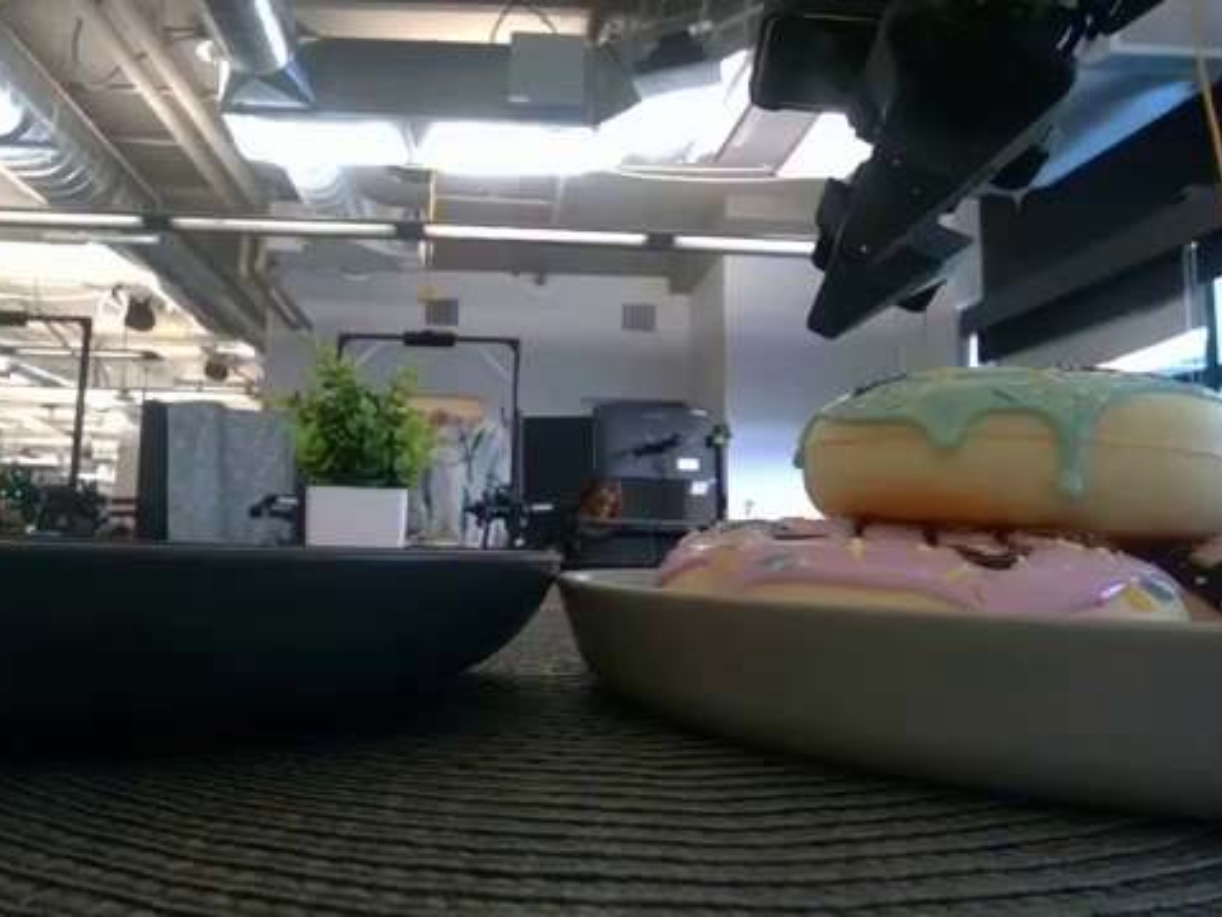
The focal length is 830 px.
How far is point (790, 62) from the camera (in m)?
0.32
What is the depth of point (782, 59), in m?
0.32
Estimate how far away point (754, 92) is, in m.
0.34
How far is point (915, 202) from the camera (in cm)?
25.7
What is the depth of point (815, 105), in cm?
33.9
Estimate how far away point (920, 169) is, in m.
0.26
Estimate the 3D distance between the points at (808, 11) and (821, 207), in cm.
7.4
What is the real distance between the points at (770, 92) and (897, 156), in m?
0.10
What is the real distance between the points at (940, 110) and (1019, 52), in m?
0.03
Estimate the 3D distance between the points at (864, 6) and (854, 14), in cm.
0.4
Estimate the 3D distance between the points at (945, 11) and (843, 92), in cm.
7.8
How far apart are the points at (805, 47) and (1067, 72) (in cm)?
10.1
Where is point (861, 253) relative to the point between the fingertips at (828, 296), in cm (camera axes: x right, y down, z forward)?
0.1, -0.9, -2.2
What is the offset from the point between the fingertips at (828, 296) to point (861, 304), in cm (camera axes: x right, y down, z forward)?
2.0, -0.1, 2.0
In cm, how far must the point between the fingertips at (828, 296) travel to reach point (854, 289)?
3.0
